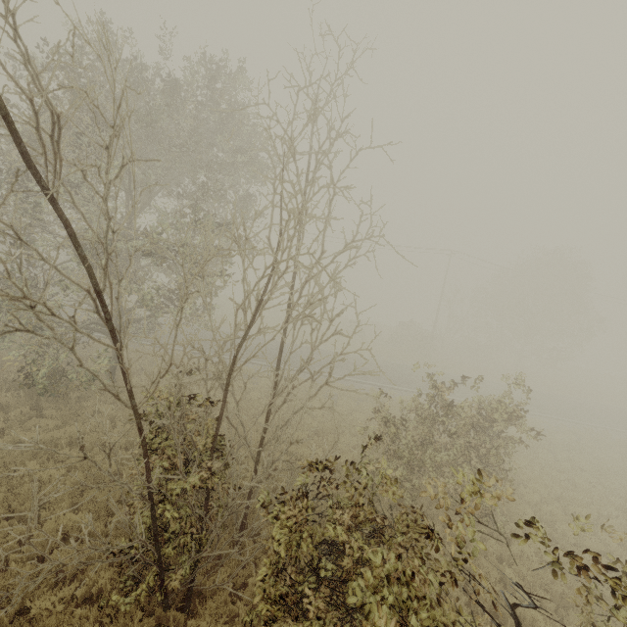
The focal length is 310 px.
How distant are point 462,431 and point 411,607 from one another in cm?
794

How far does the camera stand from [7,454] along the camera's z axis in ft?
29.7

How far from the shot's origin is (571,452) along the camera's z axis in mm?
17312

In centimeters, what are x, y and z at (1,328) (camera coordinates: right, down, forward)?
(-949, 46, 953)

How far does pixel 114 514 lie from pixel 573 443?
876 inches

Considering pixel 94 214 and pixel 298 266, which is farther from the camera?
pixel 94 214

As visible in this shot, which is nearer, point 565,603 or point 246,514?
point 246,514

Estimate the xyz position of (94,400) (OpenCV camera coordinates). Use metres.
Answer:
(-8.65, 3.43, 12.39)

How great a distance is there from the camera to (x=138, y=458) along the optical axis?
6734 mm

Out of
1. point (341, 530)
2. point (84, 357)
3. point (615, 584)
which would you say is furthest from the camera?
point (84, 357)

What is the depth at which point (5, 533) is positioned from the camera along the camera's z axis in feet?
23.0

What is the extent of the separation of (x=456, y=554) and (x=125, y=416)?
11826 millimetres

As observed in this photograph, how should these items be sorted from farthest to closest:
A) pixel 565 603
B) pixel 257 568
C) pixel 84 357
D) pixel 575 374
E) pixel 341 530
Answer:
pixel 575 374, pixel 84 357, pixel 565 603, pixel 257 568, pixel 341 530

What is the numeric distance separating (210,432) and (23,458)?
23.7 ft

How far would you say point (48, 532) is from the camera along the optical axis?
6.68 metres

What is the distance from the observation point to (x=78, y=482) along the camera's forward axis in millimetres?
8672

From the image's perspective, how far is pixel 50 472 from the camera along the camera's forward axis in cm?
827

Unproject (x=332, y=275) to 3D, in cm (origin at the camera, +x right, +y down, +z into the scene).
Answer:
(33, -65, 544)

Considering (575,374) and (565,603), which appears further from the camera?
(575,374)

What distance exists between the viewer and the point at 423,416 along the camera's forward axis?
386 inches

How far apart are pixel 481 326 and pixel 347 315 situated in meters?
27.9
